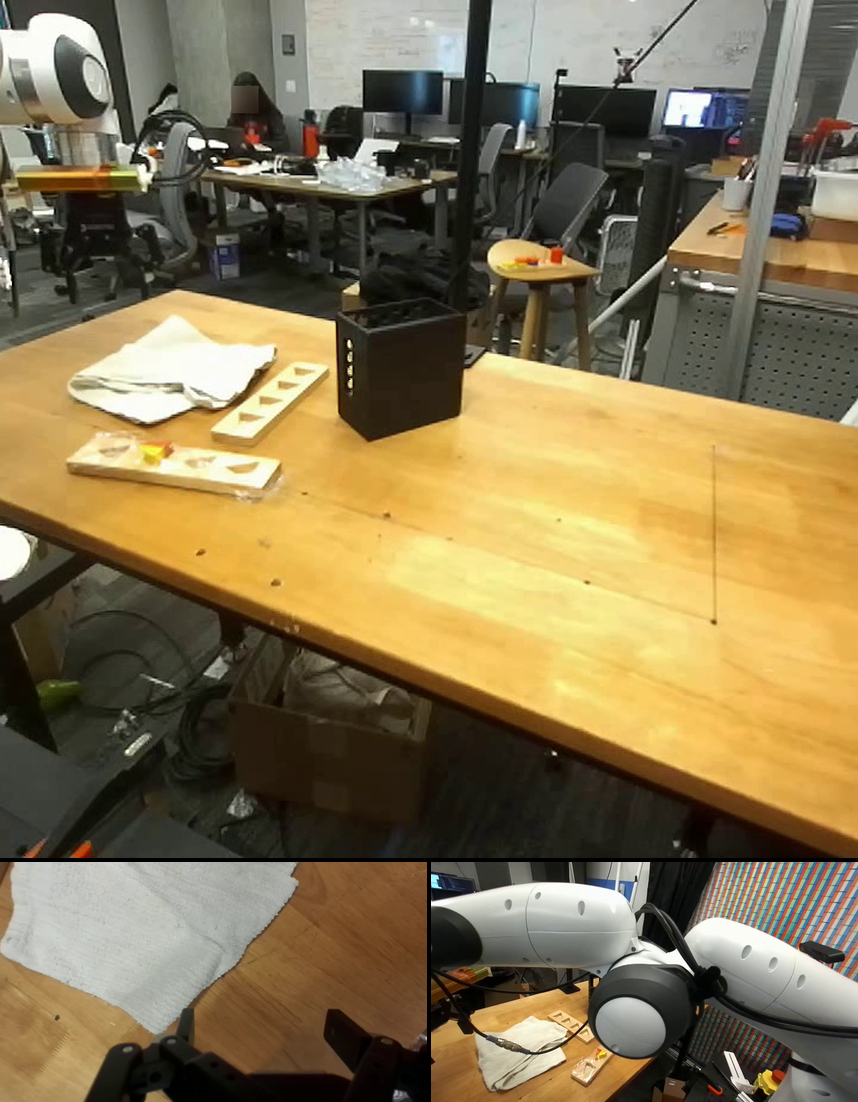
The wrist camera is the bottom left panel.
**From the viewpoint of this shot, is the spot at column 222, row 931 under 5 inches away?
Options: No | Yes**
No

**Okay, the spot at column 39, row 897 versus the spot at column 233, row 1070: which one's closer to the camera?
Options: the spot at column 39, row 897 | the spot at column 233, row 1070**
the spot at column 233, row 1070

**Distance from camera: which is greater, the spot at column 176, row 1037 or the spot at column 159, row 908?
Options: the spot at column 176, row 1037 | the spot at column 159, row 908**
the spot at column 159, row 908

